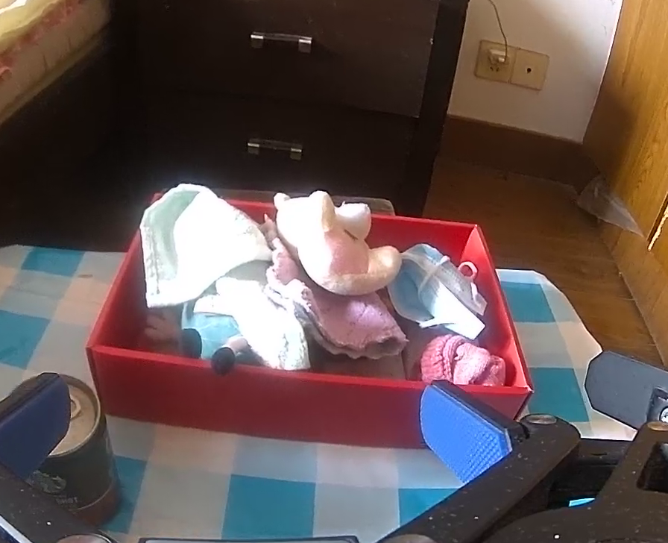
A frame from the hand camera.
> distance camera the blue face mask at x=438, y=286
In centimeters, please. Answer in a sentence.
Measured from the camera, the blue face mask at x=438, y=286 is 38.2 centimetres away.
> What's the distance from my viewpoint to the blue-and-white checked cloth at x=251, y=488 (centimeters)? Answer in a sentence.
In camera coordinates, the blue-and-white checked cloth at x=251, y=488 has a depth of 33.2 centimetres.
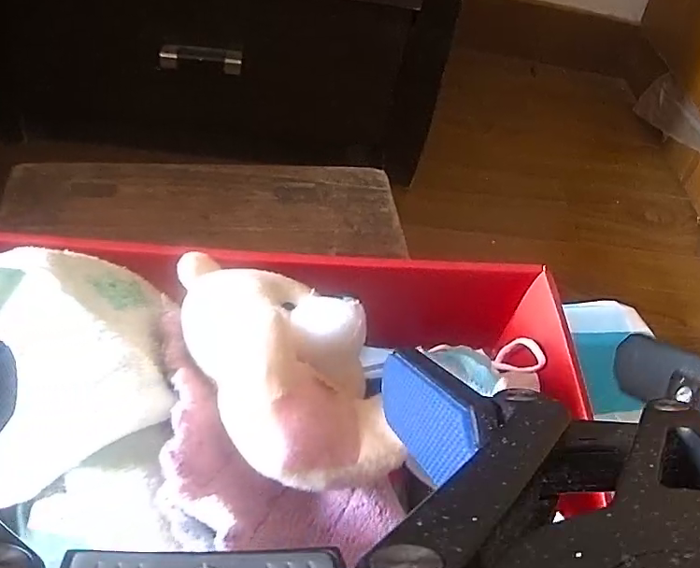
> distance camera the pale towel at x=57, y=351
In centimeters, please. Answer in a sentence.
Measured from the camera, the pale towel at x=57, y=351 is 22.7 centimetres away.
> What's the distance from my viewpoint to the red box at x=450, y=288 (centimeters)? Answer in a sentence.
In camera coordinates, the red box at x=450, y=288 has a depth of 33.6 centimetres.
